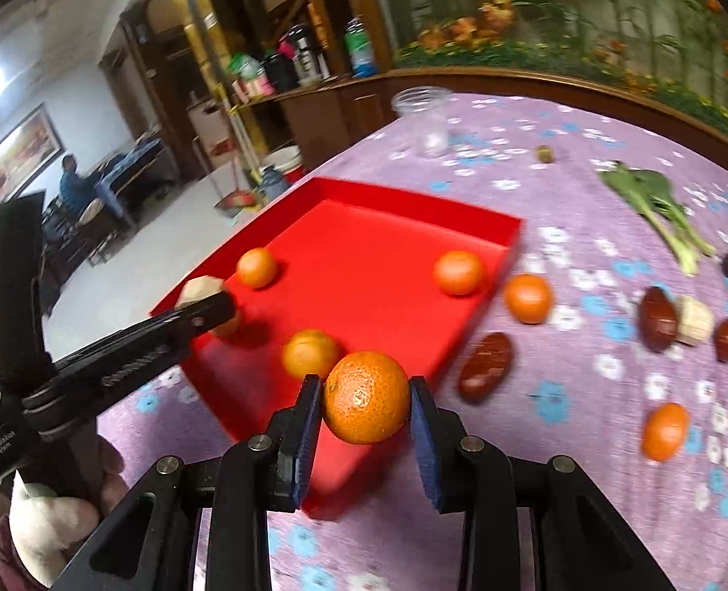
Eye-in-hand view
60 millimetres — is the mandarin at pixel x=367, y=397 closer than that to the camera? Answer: nope
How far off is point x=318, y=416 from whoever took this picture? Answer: about 101 millimetres
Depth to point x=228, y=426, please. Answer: about 152 millimetres
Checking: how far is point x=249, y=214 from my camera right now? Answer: about 2050 millimetres
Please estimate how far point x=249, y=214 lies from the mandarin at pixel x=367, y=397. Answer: about 2197 millimetres
